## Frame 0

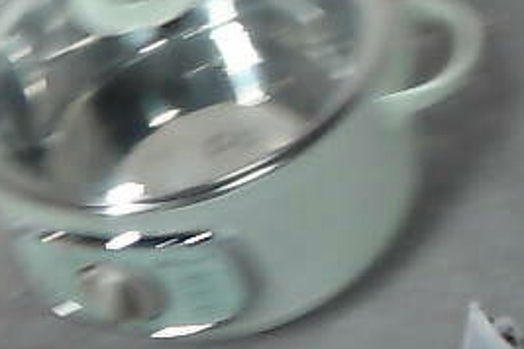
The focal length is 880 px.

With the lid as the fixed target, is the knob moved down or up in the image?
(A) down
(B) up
B
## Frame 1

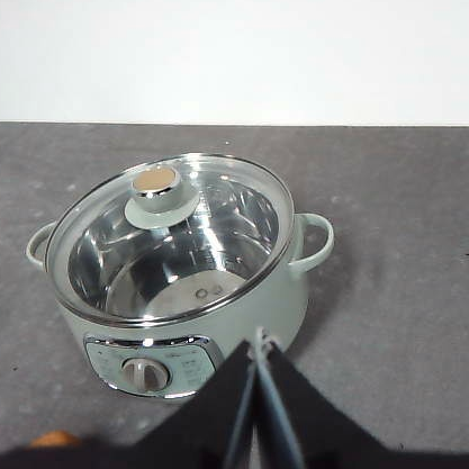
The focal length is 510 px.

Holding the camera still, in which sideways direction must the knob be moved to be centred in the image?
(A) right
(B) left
A
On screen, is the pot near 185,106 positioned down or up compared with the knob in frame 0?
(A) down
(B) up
B
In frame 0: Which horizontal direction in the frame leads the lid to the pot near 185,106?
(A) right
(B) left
A
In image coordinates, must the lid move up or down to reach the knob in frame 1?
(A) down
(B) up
A
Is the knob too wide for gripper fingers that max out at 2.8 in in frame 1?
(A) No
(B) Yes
A
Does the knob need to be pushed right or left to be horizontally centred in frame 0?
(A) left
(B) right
B
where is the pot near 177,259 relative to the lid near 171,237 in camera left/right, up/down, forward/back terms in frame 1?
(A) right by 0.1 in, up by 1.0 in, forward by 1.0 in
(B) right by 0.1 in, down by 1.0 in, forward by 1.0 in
B
